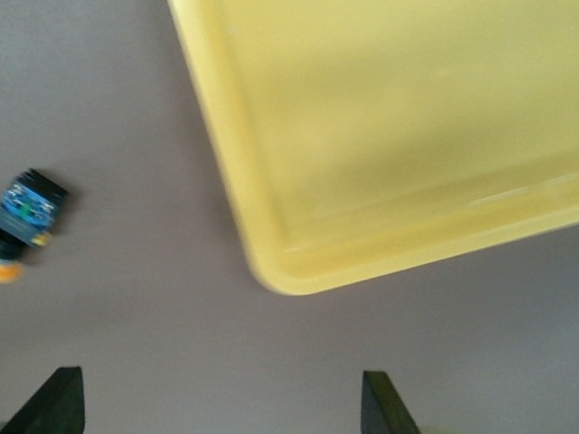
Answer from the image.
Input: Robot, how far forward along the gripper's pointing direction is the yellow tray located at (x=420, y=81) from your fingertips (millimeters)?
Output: 189 mm
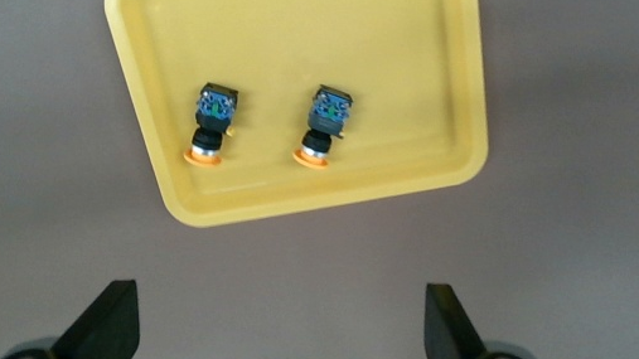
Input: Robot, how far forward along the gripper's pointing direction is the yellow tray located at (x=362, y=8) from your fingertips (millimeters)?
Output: 322 mm
